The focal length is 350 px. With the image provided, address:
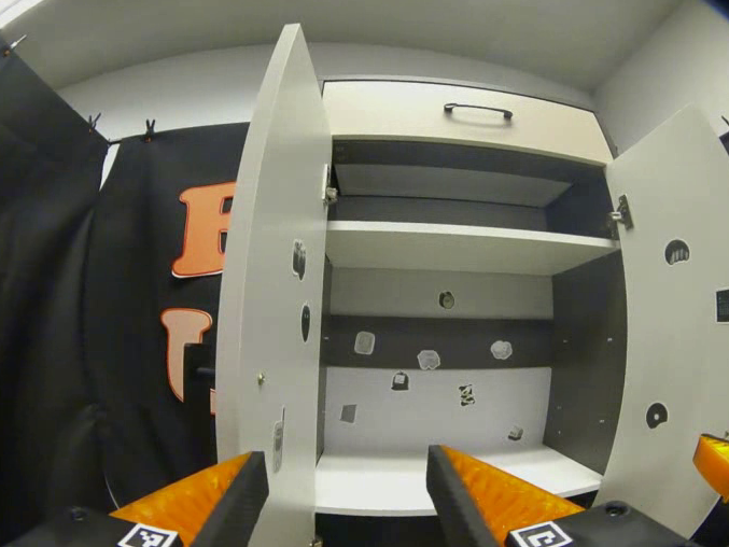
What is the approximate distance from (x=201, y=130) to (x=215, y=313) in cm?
69.0

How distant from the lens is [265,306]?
213 millimetres

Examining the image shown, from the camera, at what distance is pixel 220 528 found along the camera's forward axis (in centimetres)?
7.1

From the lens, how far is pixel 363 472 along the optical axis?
52.1 centimetres

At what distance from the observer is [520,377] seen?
66.3 cm

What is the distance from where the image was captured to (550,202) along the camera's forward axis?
680 millimetres

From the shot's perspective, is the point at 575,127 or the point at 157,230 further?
the point at 157,230

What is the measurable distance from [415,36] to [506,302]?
2259 mm

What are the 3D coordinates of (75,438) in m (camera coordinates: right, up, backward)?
(-0.870, -0.553, -0.640)

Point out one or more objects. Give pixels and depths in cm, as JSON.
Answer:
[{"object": "black handle", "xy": [477, 110], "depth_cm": 49.6}, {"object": "shoe cabinet", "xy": [461, 248], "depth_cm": 52.1}]

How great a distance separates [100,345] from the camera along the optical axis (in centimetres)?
80.4

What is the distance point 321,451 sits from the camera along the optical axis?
61.3 cm

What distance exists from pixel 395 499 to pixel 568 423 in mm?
385

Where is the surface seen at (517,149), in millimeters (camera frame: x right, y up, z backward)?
(244, 226, -477)

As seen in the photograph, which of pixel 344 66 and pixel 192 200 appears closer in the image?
pixel 192 200

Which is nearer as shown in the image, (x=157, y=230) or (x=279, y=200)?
(x=279, y=200)

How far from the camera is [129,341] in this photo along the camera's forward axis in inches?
32.72
